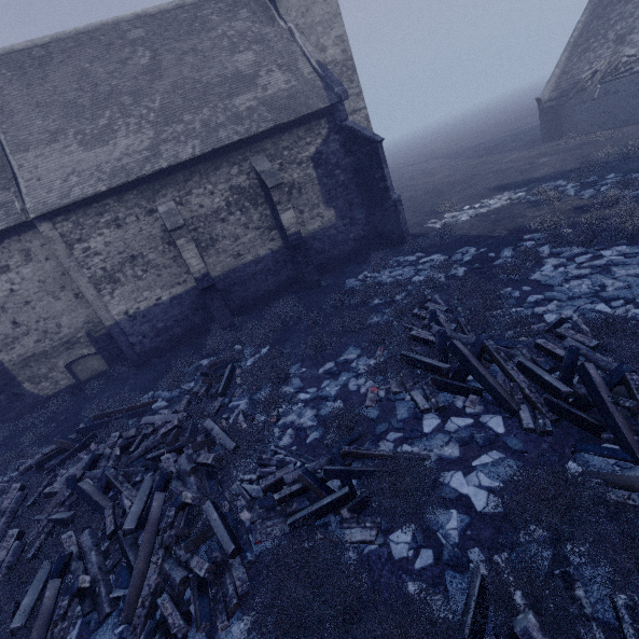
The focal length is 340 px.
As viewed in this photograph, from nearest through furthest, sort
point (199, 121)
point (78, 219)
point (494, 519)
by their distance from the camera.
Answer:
point (494, 519) → point (78, 219) → point (199, 121)

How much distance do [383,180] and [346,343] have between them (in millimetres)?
9146

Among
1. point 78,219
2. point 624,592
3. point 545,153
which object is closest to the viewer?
point 624,592

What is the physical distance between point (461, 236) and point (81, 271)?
15656 millimetres

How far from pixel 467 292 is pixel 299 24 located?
50.0 ft

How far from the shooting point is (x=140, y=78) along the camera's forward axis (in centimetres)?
1415

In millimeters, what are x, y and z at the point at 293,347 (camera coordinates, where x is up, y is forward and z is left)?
(-928, 11397, 862)

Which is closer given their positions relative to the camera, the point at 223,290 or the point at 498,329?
the point at 498,329

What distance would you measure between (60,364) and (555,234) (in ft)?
64.1

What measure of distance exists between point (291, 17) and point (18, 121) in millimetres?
12240

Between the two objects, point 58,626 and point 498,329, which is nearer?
point 58,626

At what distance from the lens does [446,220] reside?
17.8m

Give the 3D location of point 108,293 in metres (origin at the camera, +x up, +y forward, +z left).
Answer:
(1.05, 13.87, 8.61)

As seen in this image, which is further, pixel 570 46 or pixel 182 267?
pixel 570 46

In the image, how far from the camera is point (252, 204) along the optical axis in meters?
15.1

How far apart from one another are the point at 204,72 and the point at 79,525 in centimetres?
1661

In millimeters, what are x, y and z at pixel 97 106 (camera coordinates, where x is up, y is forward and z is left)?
(8531, 13621, 8883)

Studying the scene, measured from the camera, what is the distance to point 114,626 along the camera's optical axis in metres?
5.07

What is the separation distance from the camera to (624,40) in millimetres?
21850

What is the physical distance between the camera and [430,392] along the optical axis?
6979 millimetres

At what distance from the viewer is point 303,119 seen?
14948 mm

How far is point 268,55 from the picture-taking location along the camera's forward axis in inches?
601

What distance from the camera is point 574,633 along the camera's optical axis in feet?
10.4
